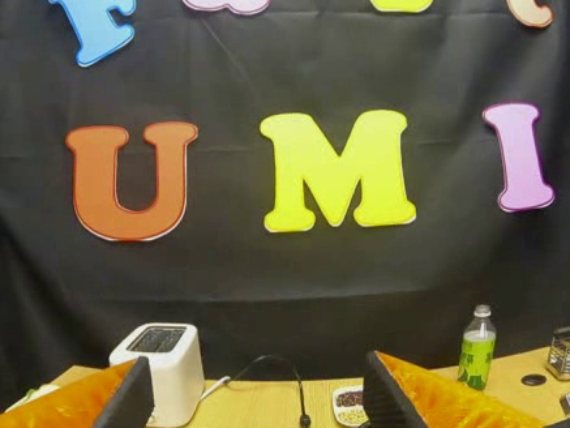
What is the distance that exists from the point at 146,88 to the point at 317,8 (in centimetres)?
47.5

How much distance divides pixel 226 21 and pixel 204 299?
0.744 metres

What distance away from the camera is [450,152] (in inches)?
35.89

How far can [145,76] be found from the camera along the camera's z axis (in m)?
0.900

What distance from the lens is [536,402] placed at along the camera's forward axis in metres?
0.564

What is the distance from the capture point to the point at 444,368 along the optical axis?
867mm

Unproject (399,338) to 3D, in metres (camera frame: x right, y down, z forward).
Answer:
(0.262, 0.324, 0.888)

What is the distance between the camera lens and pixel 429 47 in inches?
35.90

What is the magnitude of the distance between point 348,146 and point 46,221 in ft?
2.388

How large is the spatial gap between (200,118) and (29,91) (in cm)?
46.3

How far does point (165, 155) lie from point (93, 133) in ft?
0.618

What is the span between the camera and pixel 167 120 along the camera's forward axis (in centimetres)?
90.5

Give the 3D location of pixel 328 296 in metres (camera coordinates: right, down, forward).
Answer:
(0.095, 0.206, 0.891)

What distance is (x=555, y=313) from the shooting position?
0.875 metres

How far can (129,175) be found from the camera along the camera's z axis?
0.895 m

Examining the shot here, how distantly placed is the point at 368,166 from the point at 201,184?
1.231 ft

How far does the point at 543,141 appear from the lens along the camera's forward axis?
0.880 meters

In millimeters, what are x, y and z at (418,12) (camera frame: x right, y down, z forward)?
(350, -578, 914)
